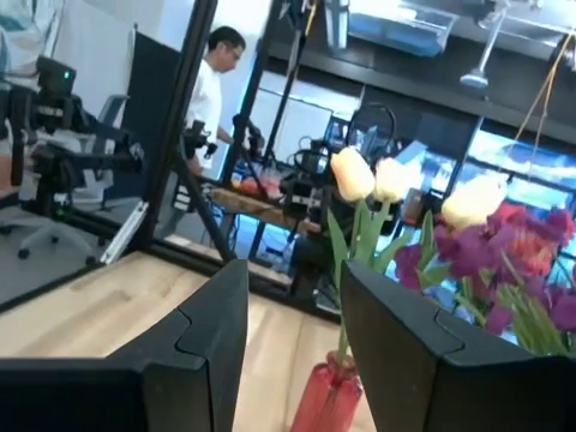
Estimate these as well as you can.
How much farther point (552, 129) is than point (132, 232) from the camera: 2.99 m.
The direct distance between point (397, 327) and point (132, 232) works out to 0.79 m.
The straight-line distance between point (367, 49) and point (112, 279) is 3.99 m.
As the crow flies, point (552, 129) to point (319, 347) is 4.09 m.
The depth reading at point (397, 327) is 0.07 m.
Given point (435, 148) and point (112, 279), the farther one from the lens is point (435, 148).
